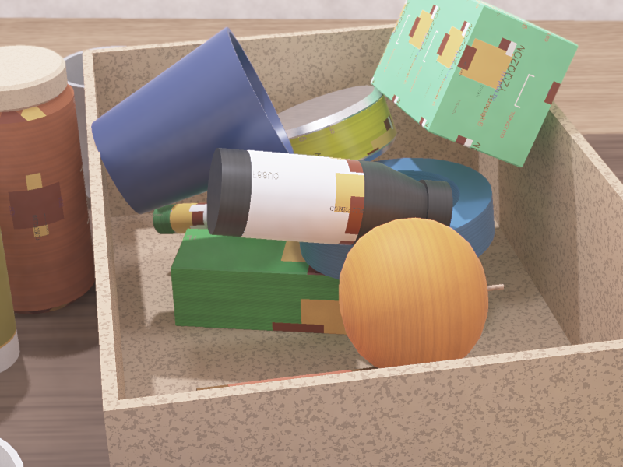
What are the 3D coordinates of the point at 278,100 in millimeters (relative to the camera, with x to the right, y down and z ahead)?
(-22, -87, 866)

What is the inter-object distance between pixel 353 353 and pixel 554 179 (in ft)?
0.487

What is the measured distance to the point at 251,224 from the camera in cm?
65.8

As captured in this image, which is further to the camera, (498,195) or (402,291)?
(498,195)

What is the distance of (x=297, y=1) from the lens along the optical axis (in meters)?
3.316

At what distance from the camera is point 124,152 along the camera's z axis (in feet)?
2.300

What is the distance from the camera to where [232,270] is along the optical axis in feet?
2.447

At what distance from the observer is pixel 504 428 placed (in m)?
0.545

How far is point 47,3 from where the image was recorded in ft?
11.067

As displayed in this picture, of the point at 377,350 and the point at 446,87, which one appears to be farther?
the point at 446,87

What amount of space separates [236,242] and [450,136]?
0.476ft

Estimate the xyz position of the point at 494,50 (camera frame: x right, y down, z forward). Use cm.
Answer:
(9.6, -9.6, 70.0)

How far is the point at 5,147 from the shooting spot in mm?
730

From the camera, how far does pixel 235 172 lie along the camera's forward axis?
2.138ft

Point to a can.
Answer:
(341, 124)

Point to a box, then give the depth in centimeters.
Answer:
[473,74], 70.1 centimeters

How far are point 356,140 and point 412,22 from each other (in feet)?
0.258

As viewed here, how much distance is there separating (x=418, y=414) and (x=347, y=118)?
0.906 feet
